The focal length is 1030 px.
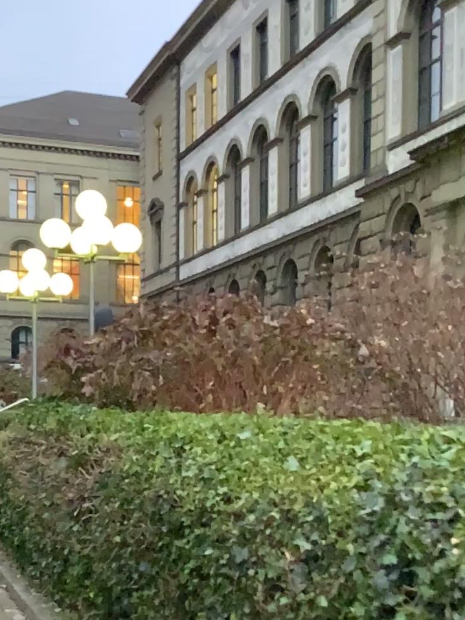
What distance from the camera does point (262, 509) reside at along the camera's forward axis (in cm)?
406

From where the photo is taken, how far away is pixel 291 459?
4.30 m

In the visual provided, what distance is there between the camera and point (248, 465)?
460 centimetres

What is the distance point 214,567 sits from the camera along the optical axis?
4.33 metres
